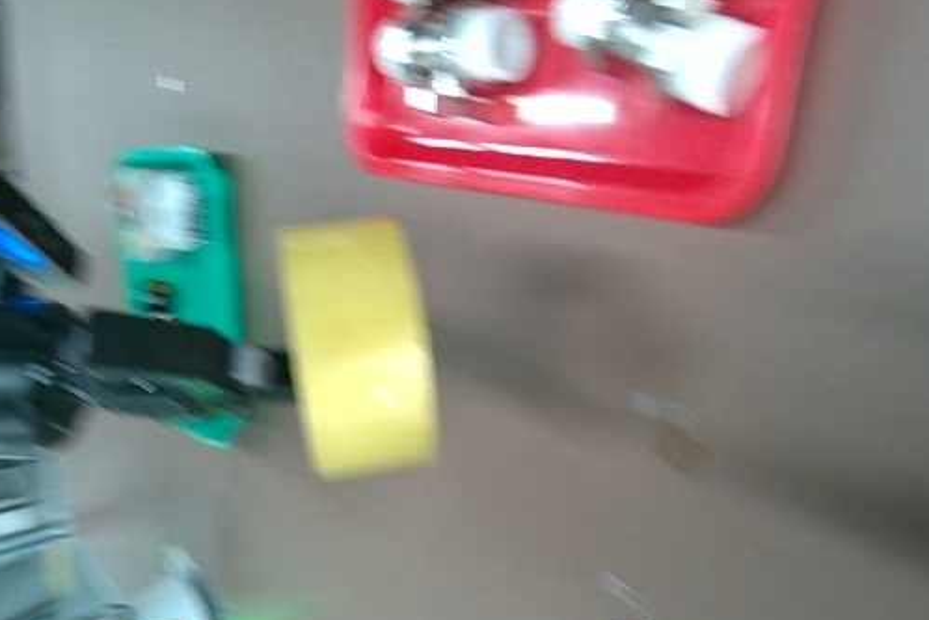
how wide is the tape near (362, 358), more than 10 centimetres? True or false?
False.

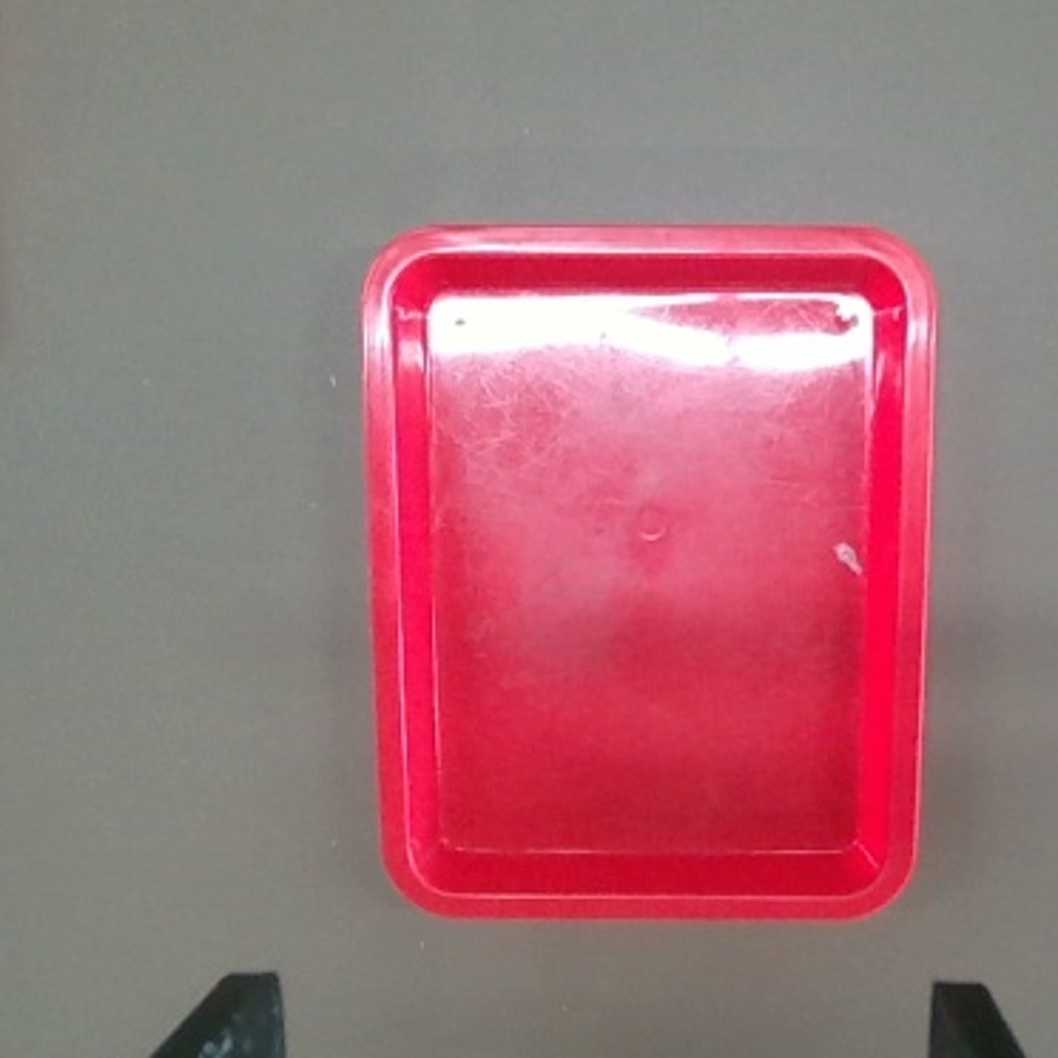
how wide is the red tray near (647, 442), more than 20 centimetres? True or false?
True.

